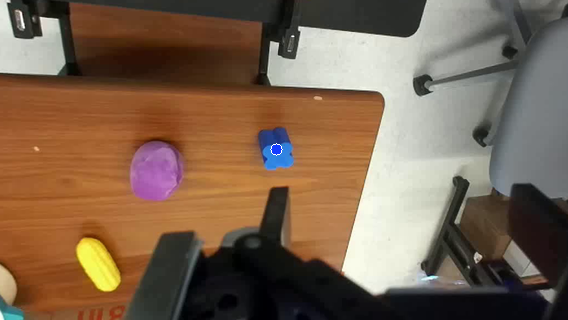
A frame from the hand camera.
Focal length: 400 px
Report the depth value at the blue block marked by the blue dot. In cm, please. about 46.8 cm
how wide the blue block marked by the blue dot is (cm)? about 3.7 cm
